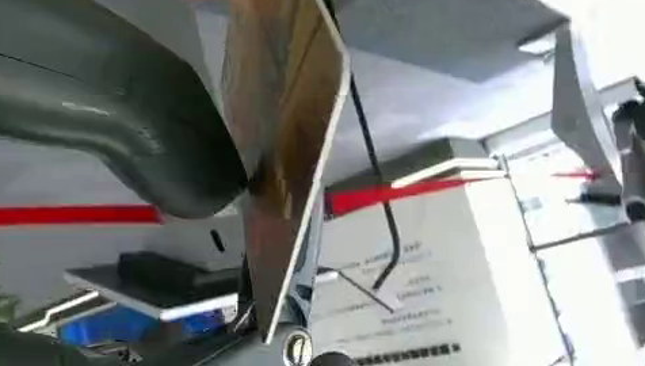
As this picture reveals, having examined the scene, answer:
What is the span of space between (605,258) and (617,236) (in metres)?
0.23

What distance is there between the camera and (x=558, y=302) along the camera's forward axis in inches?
228.99

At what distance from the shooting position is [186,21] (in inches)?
51.64

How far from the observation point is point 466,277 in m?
5.31

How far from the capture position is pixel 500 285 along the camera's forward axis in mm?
5224

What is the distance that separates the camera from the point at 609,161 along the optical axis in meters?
3.20

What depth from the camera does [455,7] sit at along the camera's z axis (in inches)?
110.48

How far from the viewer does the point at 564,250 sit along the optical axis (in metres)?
5.88

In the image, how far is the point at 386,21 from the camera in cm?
270.3

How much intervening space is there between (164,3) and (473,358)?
471.0 centimetres

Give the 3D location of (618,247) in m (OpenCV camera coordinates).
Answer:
(2.605, 0.592, 5.612)

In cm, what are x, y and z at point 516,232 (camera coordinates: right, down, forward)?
(181.0, 48.4, 585.4)

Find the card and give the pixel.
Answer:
[283,130]
